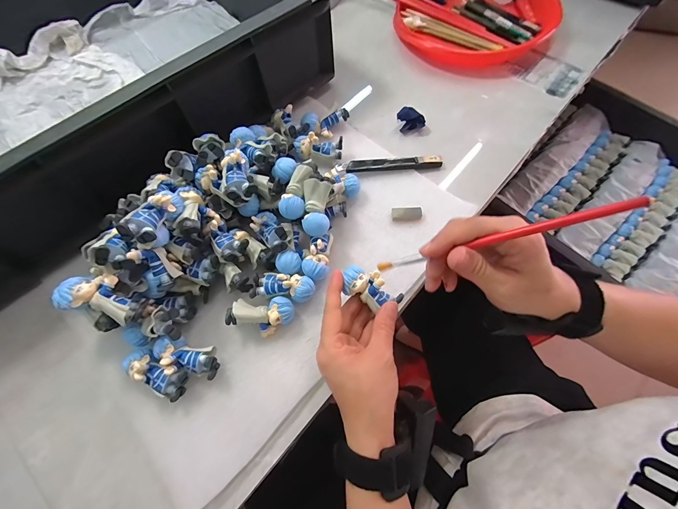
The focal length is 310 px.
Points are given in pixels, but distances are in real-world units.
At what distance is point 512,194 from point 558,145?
0.160 m

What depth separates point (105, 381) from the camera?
11.70 inches

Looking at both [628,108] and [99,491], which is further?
[628,108]

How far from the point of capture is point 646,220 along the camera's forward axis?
54.8 centimetres

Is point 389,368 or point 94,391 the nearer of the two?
point 389,368

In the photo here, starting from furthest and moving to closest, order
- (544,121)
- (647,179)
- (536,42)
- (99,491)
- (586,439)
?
1. (647,179)
2. (536,42)
3. (544,121)
4. (99,491)
5. (586,439)

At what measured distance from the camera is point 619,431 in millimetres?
211

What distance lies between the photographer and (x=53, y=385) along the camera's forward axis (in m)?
0.302

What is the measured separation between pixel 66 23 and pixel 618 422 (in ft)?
2.741

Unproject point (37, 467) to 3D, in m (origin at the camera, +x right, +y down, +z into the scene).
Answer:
(-0.272, 0.192, 0.278)

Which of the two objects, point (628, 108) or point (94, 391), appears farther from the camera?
point (628, 108)

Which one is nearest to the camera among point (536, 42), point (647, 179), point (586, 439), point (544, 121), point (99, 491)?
point (586, 439)

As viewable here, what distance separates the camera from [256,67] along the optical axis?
0.360 m

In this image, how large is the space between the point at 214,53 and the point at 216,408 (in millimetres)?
354

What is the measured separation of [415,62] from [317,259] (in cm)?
36.0

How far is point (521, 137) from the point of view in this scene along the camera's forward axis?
419 mm

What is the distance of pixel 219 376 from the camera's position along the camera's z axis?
0.298m

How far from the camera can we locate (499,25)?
0.479 metres

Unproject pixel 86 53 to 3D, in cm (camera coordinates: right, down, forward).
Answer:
(-40.4, -32.2, 49.3)

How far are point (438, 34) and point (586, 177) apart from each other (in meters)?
0.389

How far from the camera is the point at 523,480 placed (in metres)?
0.234

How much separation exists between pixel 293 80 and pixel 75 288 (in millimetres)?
343

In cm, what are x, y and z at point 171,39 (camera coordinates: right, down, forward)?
(-27.9, -35.9, 51.5)
